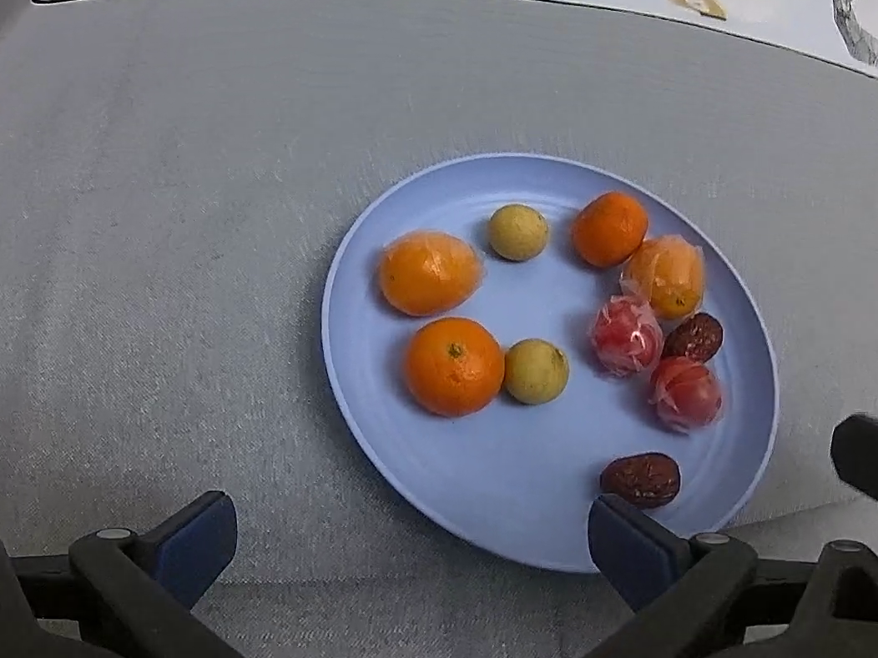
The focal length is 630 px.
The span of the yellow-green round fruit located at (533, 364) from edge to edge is 2.6 centimetres.
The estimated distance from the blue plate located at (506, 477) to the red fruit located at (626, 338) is 7.6 centimetres.
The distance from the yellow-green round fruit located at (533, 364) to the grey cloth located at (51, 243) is 23.3 centimetres.
